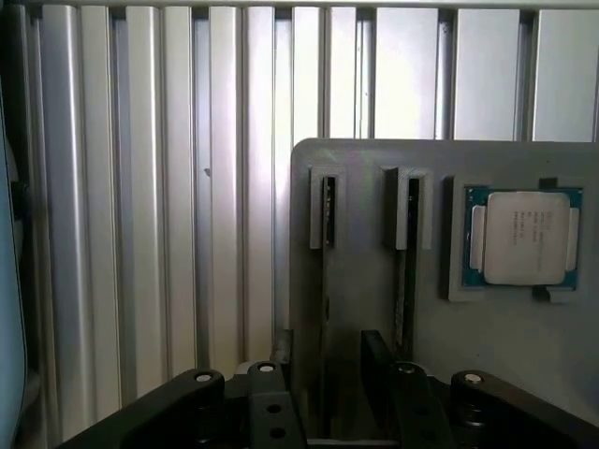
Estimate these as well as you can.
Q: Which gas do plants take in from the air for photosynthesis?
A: Carbon dioxide
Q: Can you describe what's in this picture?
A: A black gripper reaches in from the bottom over a grey plate with narrow slots and a computer processor in a holder, all on a ridged metal surface.
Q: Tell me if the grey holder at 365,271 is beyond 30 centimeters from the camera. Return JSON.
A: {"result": false}
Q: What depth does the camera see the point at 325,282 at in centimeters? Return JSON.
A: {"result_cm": 17.1}
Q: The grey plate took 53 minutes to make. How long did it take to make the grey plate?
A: 53 minutes
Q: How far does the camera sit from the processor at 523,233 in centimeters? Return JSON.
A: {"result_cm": 16.4}
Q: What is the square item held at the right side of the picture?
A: A computer processor
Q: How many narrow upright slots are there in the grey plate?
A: Two
